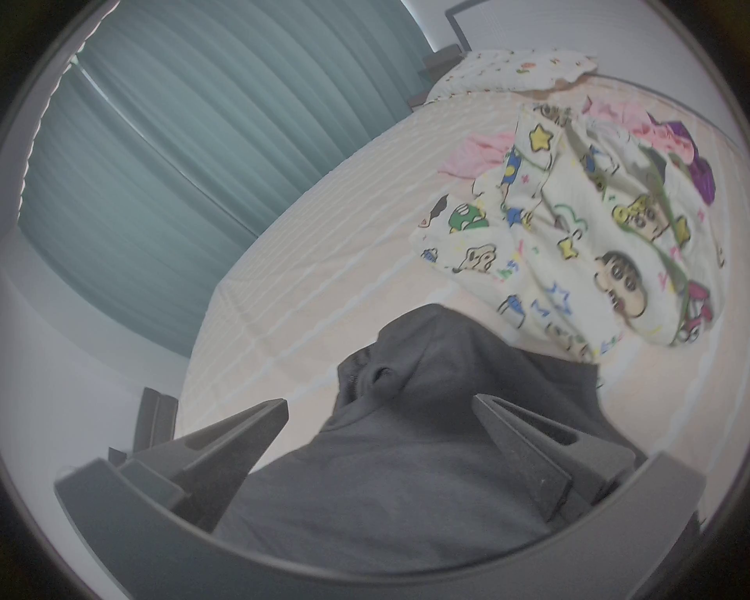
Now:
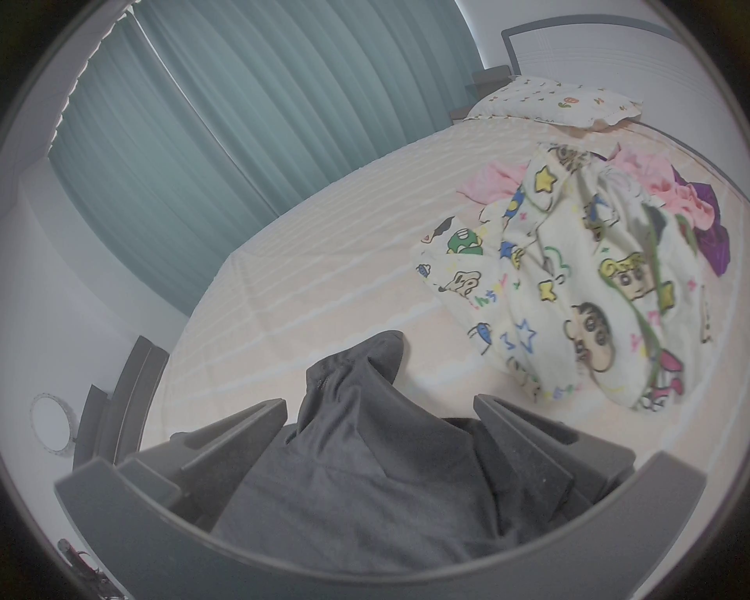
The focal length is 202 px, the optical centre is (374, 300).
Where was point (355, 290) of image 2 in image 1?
[360, 292]
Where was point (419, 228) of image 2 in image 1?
[411, 215]
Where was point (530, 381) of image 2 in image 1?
[575, 343]
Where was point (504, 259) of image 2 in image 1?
[515, 225]
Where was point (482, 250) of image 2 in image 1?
[487, 222]
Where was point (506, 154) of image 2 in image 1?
[477, 127]
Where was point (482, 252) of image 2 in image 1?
[488, 224]
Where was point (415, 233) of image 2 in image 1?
[408, 220]
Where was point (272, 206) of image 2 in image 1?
[249, 228]
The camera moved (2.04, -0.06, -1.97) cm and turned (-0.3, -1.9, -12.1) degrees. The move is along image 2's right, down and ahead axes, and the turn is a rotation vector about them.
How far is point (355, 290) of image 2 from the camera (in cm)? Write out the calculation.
Same point in image 1: (360, 292)
Lens distortion: small
Without the rotation = (360, 292) rotated by (0.3, 1.9, 12.1) degrees = (369, 289)
Shift in x = 369 - 355 = 14 px
Pixels from centre = 369 - 374 = -5 px
Depth = (focal length · move right - pixels from centre · move ahead) / shift = (202 · 2.04 - (-5) · (-1.97)) / 14 = (412.08 - 9.85) / 14 = 402.23 / 14 = 28.7 cm
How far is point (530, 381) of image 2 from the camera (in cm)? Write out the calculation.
Same point in image 1: (575, 343)
Lens distortion: too large to triangulate
Depth by eye ≈ 11.9 cm
